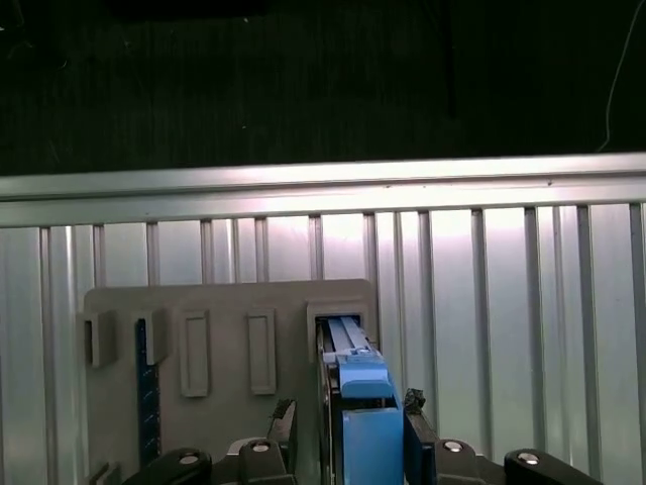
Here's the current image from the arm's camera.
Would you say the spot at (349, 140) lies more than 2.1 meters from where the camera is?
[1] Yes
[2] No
2
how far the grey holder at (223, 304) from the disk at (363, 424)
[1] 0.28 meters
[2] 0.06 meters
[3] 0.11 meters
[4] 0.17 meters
4
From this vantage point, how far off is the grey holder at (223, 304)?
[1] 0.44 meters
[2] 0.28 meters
2
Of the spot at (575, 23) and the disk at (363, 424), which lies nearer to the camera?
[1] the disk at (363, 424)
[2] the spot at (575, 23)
1
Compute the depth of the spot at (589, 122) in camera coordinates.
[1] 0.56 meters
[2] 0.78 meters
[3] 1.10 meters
3
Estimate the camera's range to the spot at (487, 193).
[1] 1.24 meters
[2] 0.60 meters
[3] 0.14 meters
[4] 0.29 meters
4
